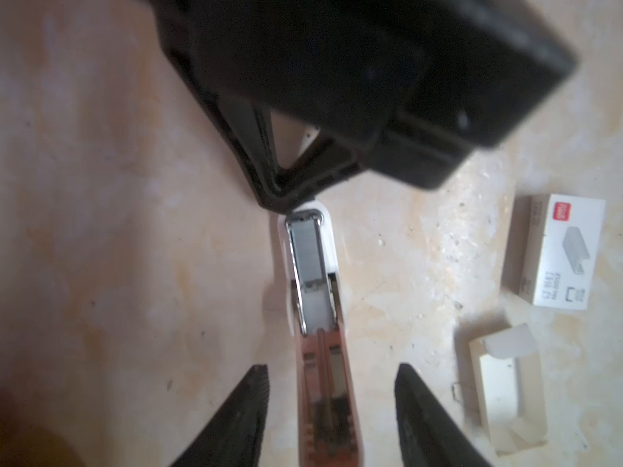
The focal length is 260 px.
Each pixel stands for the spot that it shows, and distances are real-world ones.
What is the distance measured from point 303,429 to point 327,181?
85 mm

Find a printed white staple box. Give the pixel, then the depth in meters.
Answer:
(558, 250), 0.125 meters

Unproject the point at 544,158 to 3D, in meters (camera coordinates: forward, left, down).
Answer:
(0.134, -0.127, -0.038)

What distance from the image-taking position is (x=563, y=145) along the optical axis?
13.3cm

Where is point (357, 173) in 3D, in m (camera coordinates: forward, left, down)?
(0.088, -0.016, -0.019)

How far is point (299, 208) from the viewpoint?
0.13 metres

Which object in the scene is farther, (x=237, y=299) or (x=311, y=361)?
(x=237, y=299)

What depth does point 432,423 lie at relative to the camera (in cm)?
6.6

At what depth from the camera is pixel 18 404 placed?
15.8 centimetres

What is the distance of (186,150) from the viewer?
139mm

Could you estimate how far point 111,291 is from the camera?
0.15 metres

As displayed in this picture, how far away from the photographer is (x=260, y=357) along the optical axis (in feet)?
0.50

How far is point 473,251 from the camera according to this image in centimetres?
14.1

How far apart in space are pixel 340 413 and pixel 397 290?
0.07m

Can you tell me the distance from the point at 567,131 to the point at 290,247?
160 mm

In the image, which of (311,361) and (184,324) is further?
(184,324)

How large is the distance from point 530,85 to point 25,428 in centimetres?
25.4
